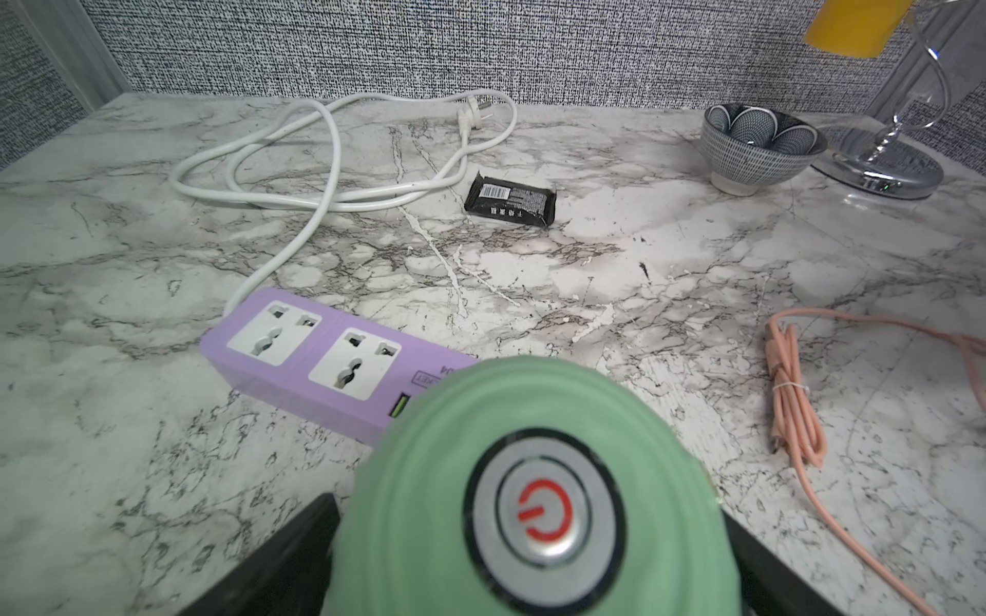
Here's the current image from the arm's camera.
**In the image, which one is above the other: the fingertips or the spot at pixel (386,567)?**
the fingertips

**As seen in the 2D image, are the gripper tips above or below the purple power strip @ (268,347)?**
below

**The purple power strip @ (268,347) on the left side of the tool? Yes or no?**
yes

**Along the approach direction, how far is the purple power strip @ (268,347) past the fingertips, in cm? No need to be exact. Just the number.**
8

